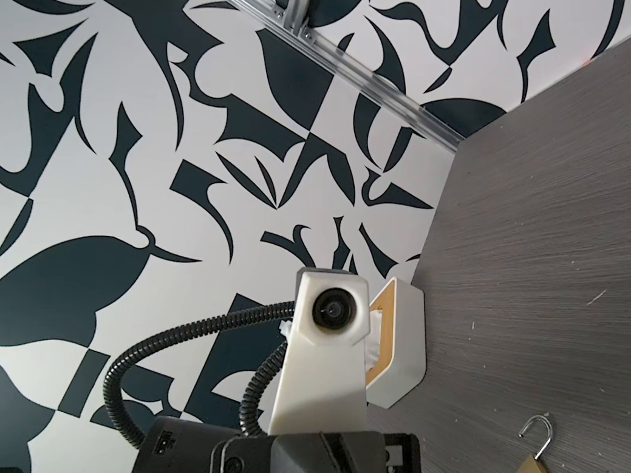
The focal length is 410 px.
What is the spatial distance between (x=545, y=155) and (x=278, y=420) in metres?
0.519

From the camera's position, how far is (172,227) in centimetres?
76.0

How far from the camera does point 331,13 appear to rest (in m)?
0.779

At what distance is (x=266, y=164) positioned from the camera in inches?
32.09

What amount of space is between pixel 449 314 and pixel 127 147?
0.593 meters

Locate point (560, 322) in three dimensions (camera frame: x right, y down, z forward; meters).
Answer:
(0.254, 0.083, 0.382)

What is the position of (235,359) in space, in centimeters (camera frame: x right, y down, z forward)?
(-13.8, 21.0, 75.4)

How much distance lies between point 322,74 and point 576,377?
71.7cm

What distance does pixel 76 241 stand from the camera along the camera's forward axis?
72.3 cm

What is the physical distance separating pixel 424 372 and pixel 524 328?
0.650 ft

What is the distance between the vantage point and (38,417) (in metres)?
0.676

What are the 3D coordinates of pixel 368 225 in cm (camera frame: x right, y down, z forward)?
(11.3, -1.8, 84.7)

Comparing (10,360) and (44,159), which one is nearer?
(10,360)

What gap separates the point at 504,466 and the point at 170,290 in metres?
0.584

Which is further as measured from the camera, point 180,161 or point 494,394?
point 180,161

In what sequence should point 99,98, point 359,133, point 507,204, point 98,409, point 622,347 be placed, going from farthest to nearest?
1. point 359,133
2. point 99,98
3. point 98,409
4. point 507,204
5. point 622,347

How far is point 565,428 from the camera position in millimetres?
327

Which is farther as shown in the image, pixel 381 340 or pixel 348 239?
pixel 348 239

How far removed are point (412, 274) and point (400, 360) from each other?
0.308 metres

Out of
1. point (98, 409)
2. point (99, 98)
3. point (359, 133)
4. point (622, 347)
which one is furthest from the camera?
point (359, 133)

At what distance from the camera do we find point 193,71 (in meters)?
0.807

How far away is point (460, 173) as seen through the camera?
780 mm

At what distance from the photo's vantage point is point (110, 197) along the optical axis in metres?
0.745
